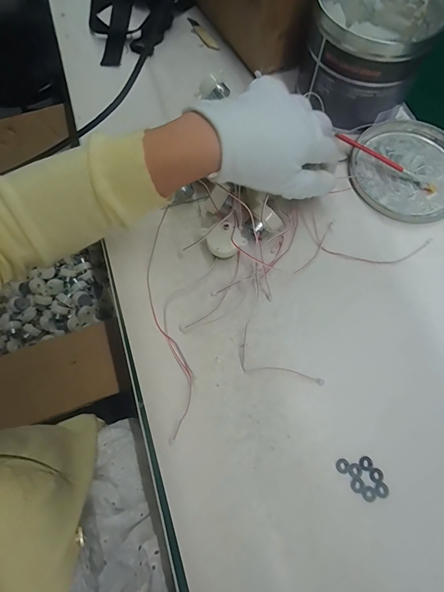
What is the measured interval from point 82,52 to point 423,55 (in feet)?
1.322

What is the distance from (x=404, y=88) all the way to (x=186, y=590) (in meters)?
0.495

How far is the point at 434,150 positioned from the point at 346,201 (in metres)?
0.141

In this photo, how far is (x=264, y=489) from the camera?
0.843 ft

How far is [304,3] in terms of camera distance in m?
0.350

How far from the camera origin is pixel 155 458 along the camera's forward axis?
268 millimetres

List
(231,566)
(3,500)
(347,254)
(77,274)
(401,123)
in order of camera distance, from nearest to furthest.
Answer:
(3,500) → (231,566) → (347,254) → (401,123) → (77,274)

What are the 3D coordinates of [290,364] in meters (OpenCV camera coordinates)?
(0.061, 0.061, 0.294)

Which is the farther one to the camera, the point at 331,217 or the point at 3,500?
the point at 331,217

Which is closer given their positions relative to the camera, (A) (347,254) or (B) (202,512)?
(B) (202,512)

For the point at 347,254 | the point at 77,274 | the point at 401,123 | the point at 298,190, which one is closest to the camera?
the point at 298,190

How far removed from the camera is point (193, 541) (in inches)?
9.64

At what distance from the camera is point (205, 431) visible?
0.271 m

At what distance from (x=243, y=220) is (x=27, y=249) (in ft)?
0.632

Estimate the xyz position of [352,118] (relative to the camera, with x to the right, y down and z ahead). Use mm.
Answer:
(149, -203, 370)

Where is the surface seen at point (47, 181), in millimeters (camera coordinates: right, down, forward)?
(-131, -86, 251)

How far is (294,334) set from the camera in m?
0.304

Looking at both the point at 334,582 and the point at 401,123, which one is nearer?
the point at 334,582

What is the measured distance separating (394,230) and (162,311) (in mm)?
251

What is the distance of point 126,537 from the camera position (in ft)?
1.072

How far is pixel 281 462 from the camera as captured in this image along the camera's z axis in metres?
0.267

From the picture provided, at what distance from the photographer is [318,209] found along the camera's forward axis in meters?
0.339

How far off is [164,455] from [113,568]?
0.120 m
